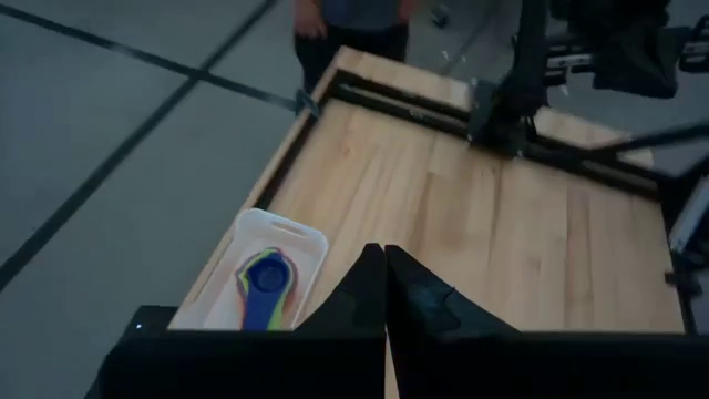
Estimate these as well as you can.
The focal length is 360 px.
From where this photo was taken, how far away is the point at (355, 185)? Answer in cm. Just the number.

67.6

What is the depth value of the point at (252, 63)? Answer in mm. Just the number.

2159

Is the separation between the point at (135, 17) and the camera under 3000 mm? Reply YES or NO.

YES

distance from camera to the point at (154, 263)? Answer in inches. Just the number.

56.1

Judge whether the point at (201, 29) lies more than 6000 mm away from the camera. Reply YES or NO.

NO

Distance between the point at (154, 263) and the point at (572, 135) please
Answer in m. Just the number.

1.492

